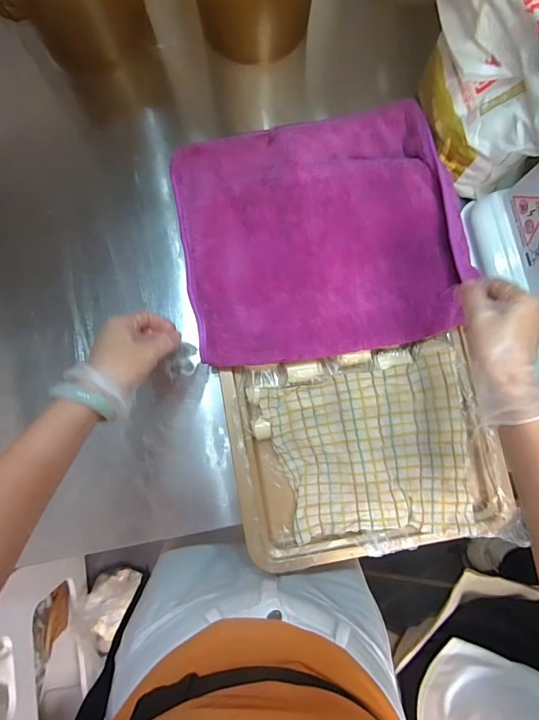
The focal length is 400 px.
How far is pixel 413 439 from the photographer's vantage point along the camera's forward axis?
49.9 cm

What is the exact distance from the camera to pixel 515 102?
453 mm

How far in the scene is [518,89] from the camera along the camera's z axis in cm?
45.1

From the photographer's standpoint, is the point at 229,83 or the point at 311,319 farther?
the point at 229,83

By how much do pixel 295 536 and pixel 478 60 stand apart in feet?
2.00

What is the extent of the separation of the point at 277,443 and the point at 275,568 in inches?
5.77

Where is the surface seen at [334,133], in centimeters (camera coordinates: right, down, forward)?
(9.5, -32.9, 58.1)

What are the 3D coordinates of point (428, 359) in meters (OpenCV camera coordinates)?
(0.203, 0.000, 0.509)

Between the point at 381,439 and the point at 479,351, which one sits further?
the point at 381,439

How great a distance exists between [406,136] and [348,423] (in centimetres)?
42.0

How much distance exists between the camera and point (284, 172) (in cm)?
53.1

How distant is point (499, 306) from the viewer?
35.1cm

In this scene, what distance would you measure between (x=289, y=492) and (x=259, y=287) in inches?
10.40

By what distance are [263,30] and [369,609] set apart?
0.84 metres

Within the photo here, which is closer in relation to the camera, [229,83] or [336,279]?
[336,279]

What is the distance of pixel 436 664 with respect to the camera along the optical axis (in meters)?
0.85

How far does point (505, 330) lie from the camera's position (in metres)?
0.34

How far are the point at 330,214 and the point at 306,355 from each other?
188mm

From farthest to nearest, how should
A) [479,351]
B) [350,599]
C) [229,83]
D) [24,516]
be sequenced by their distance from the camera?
[229,83]
[350,599]
[479,351]
[24,516]

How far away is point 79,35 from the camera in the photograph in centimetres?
56.9

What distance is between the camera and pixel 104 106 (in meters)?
0.66

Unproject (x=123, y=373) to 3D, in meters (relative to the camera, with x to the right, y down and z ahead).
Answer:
(-0.133, 0.012, 0.364)

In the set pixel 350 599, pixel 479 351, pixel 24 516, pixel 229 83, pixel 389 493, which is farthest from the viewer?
pixel 229 83
